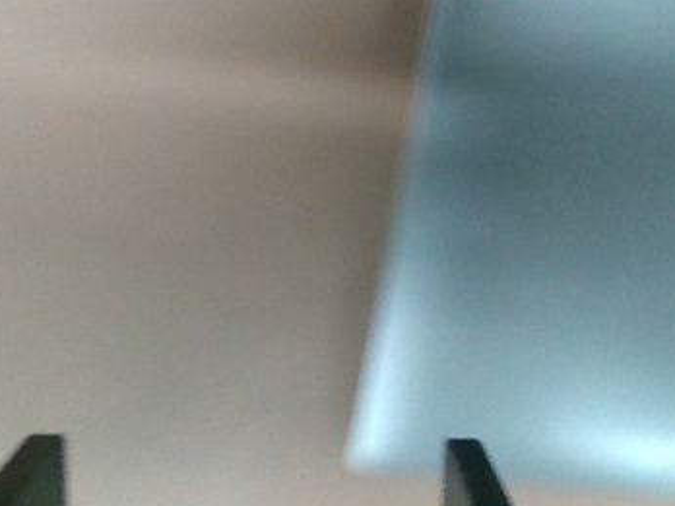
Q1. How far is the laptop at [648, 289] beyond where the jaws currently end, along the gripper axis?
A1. About 113 mm

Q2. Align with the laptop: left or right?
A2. Right

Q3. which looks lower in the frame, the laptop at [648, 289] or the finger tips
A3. The finger tips

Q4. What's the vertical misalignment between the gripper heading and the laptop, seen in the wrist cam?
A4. Up 11 mm

